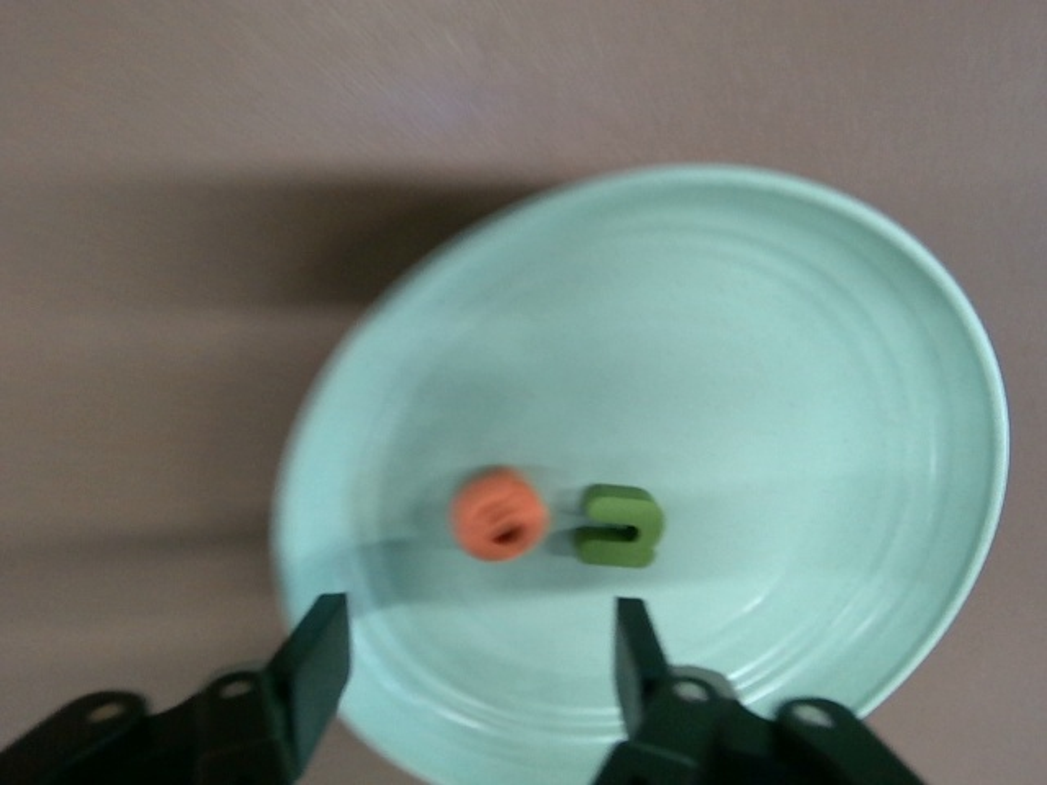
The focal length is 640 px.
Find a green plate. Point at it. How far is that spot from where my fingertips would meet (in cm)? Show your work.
Where the fingertips would meet: at (485, 625), depth ≈ 16.4 cm
Green plate: at (725, 339), depth ≈ 17.4 cm
Ahead = object depth - fingertip depth = 17.4 - 16.4 = 1.0 cm
Right of the fingertips ≈ 6.5 cm
Down from the fingertips ≈ -7.5 cm
Total distance = sqrt(ahead^2 + right^2 + down^2) = sqrt(1.0^2 + 6.5^2 + (-7.5)^2) = 10.0 cm
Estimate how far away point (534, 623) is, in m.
0.20
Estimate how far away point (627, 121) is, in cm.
15.6
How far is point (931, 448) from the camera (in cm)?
18.3
